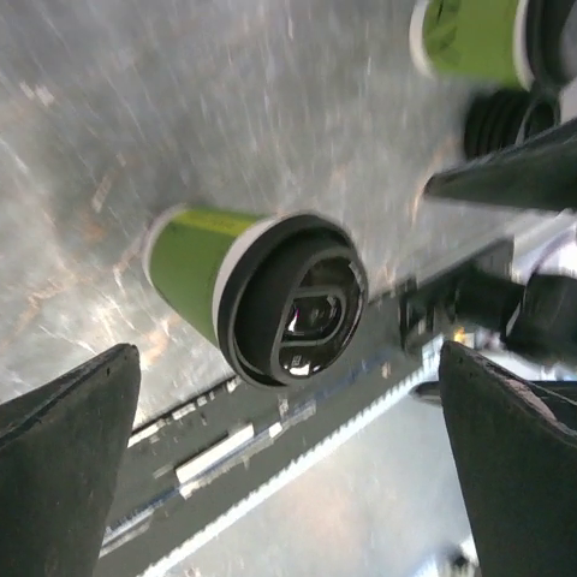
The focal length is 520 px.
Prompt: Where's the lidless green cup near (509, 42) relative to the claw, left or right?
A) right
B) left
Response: A

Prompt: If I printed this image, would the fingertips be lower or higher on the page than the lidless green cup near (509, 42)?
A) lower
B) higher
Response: A

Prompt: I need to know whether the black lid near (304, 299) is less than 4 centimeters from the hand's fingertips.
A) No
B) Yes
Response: A

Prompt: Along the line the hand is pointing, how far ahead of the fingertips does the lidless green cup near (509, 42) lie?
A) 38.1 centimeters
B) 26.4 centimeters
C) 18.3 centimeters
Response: B

